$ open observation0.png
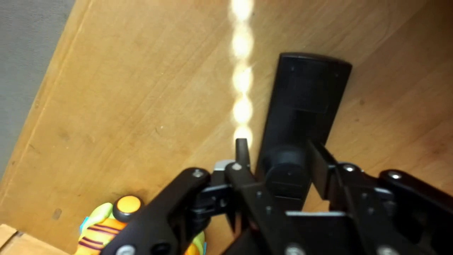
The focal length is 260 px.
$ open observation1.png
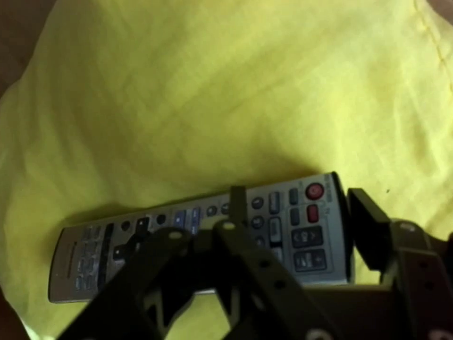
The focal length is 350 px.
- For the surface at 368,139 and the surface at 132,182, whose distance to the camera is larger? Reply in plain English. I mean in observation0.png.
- The surface at 132,182 is the farther one.
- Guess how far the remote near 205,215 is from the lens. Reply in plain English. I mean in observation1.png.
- Roughly 18.7 cm.
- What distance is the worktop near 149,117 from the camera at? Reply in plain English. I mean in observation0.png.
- Depth: 21.9 cm.
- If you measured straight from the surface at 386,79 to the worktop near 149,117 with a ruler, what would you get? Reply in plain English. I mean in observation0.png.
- Looks like 18.8 cm.
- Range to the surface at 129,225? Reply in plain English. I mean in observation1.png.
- Its depth is about 21.1 cm.
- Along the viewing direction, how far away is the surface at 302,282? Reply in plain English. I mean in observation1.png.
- 15.0 cm from the camera.
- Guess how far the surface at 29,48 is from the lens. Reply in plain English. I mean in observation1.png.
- Approximately 34.0 cm.
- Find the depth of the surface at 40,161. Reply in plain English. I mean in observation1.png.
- Looks like 24.3 cm.
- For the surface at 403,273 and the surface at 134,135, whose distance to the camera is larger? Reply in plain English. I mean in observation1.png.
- That would be the surface at 134,135.
